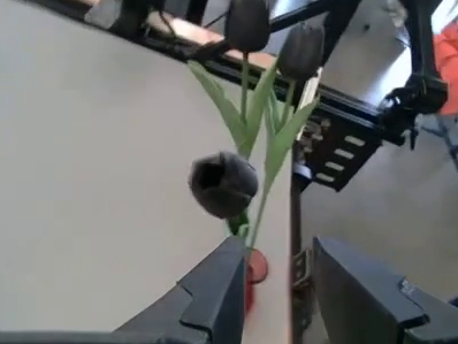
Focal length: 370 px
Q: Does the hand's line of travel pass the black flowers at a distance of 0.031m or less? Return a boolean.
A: True
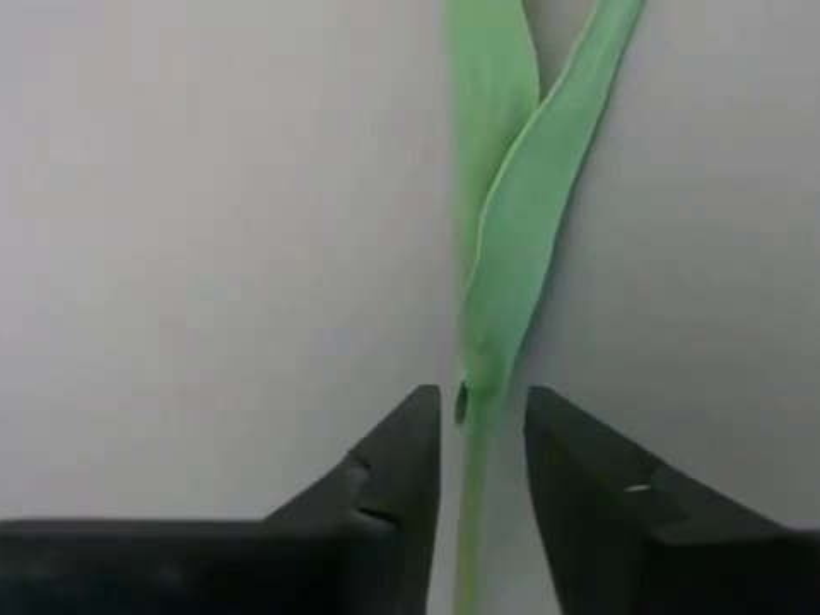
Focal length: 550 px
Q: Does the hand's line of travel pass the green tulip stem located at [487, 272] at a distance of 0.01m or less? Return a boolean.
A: False
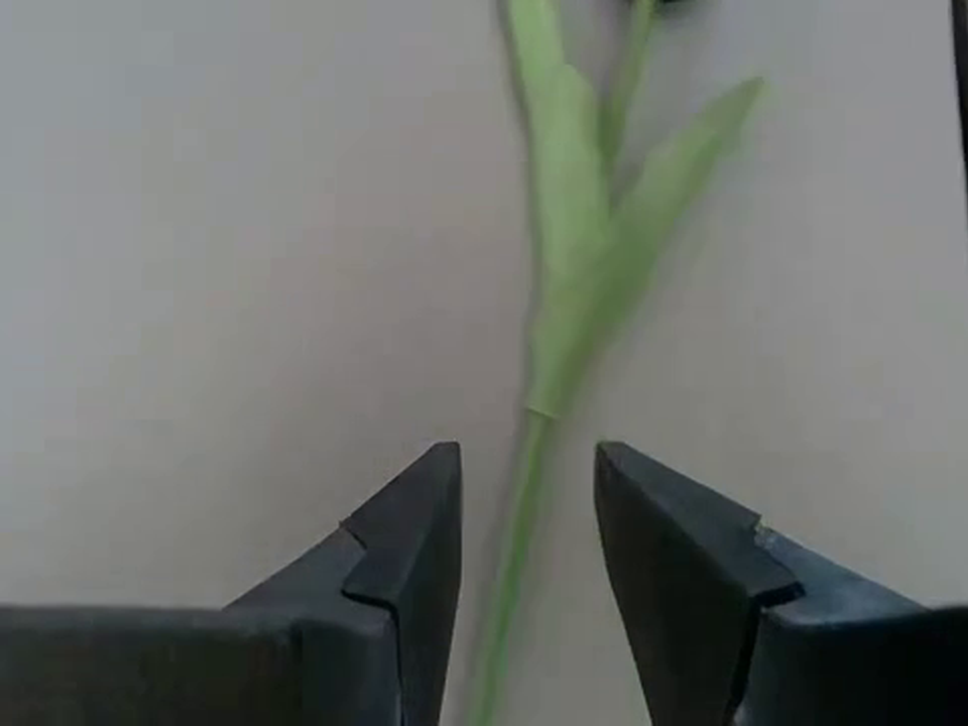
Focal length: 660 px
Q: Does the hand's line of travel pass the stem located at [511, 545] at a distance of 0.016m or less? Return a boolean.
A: False
